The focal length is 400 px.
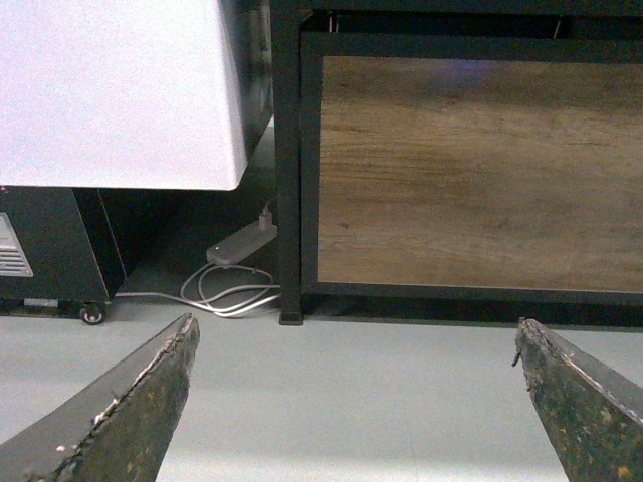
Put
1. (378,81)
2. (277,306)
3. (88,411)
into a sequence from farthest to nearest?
1. (277,306)
2. (378,81)
3. (88,411)

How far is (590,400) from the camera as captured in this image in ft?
0.246

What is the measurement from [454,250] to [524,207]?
0.434 ft

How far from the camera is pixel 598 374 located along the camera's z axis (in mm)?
76

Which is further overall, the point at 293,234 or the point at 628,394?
the point at 293,234

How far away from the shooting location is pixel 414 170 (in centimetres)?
62.3

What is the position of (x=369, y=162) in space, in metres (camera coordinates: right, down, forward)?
(0.074, -0.129, 0.621)

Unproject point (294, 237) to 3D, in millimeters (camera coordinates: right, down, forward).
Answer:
(-46, -14, 703)

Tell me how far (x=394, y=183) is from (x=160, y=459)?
593mm

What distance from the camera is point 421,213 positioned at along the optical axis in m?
0.666

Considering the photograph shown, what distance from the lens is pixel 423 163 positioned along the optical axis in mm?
615

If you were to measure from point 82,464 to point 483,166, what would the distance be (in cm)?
64.3

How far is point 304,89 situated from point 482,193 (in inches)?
12.66

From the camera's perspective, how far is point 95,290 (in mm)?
798

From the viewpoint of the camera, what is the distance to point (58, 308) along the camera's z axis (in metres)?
0.871

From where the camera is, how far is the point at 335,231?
69.5 centimetres

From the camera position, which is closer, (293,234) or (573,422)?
(573,422)

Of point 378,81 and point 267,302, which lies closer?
point 378,81

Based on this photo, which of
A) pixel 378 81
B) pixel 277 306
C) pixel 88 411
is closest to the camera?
pixel 88 411

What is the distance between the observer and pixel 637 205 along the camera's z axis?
2.115 feet

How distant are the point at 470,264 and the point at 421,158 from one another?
231 mm

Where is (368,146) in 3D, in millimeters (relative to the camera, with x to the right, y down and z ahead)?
(71, -151, 606)

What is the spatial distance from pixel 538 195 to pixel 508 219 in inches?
2.26
